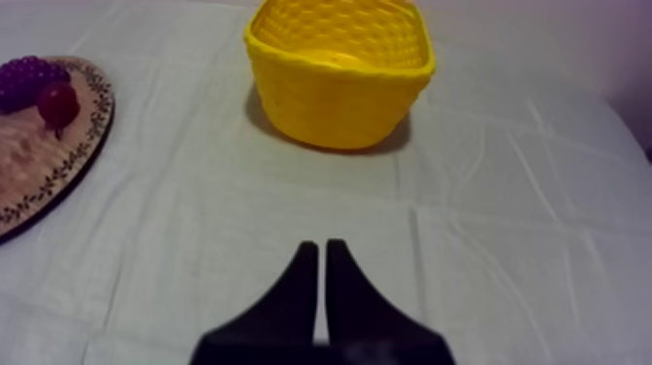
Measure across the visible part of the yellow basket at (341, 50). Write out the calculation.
Physical size ≈ 15.6 cm
Opposite edges: (254, 74), (431, 74)
Size in the image = 431 - 254 = 177 px
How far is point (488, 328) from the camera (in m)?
0.279
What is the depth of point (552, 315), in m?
0.296
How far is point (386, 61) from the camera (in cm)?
47.2
